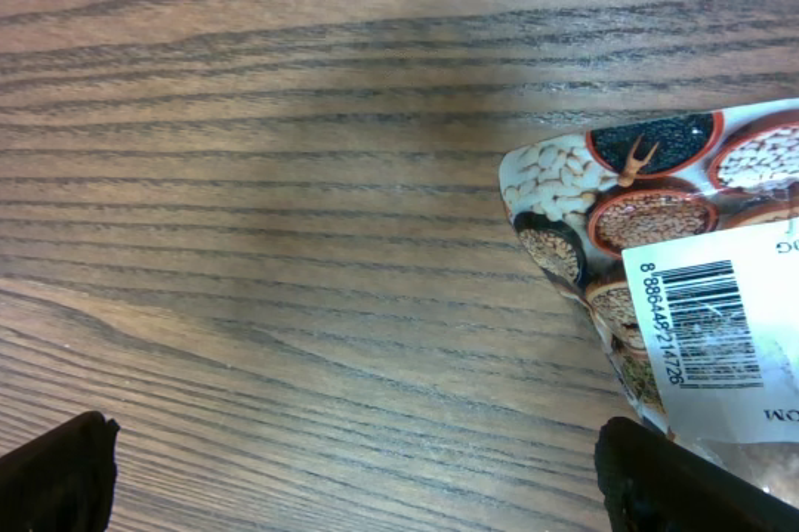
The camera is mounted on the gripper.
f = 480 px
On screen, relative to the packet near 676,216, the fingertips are lower.
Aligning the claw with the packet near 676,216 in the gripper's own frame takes 5.9 cm right and 4.1 cm up.
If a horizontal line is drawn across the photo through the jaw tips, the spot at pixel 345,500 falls below it.
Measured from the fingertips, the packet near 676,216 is 7.4 cm away.
